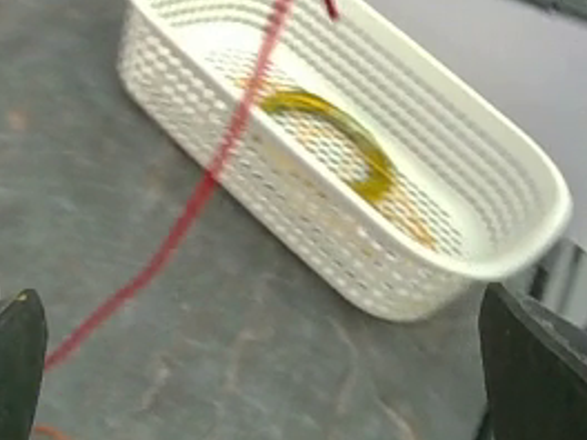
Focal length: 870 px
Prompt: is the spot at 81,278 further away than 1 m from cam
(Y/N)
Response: N.

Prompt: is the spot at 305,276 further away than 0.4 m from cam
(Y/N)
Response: Y.

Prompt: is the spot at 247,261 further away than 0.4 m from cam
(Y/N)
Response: Y.

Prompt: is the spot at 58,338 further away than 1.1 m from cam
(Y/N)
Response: N.

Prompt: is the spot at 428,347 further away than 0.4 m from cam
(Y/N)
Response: Y.

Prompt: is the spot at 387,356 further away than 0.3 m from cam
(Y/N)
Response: Y.

